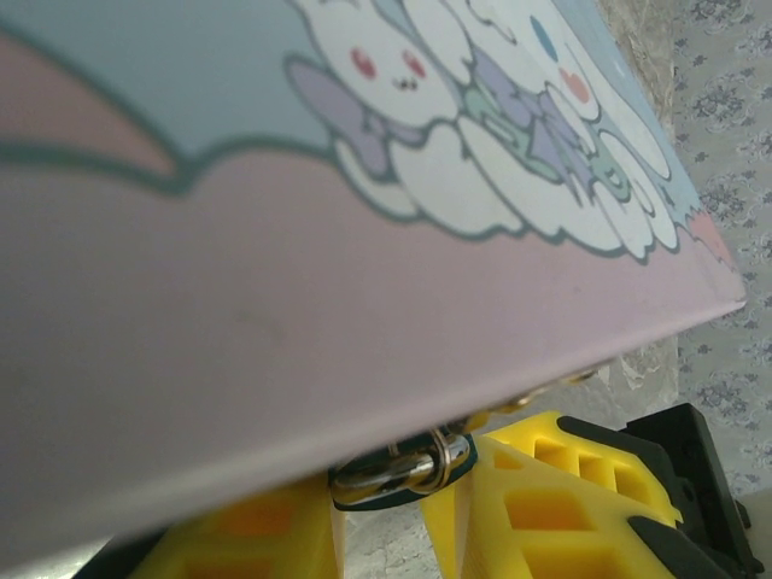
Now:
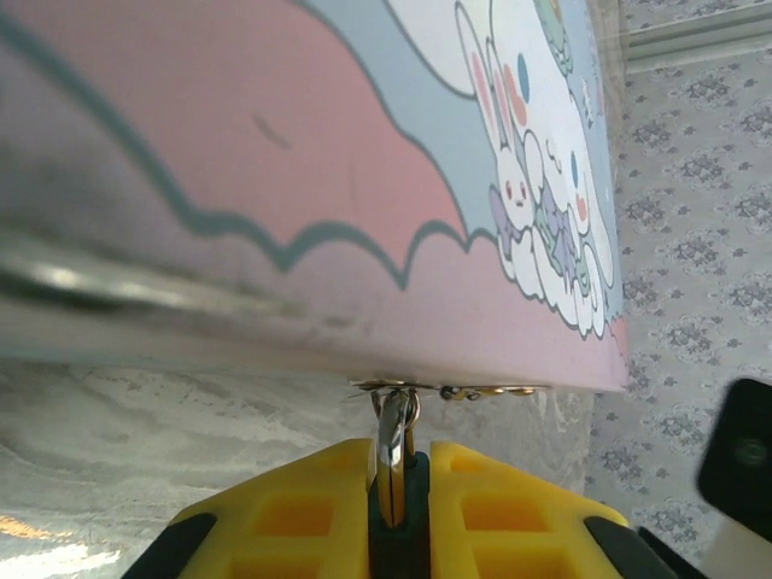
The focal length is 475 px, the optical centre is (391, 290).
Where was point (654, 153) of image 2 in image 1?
[724, 28]
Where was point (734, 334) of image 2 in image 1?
out of view
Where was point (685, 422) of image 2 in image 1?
out of view
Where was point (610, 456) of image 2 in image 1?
[708, 392]
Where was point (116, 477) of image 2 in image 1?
out of view
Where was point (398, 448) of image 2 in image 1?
moved
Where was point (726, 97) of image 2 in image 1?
out of view
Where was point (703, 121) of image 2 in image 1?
out of view
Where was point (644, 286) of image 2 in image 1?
[727, 195]
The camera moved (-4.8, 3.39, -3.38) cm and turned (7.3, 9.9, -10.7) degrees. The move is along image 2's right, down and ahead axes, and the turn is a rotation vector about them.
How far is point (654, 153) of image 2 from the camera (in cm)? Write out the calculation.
Same point in image 1: (724, 28)
Lens distortion: small
Without the rotation = (724, 28) rotated by (-7.3, -9.9, 10.7) degrees = (632, 171)
Disparity in x = 632 - 654 = -22 px
Pixels from centre = 632 - 391 = 241 px
Depth = (focal length * move right - pixels from centre * move ahead) / disparity = (475 * (-4.8) - 241 * (-3.38)) / (-22) = (-2280 - (-814.58)) / (-22) = -1465.42 / (-22) = 66.6 cm
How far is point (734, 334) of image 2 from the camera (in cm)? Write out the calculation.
Same point in image 1: out of view, so can't triangulate
Estimated depth ≈ 58.4 cm
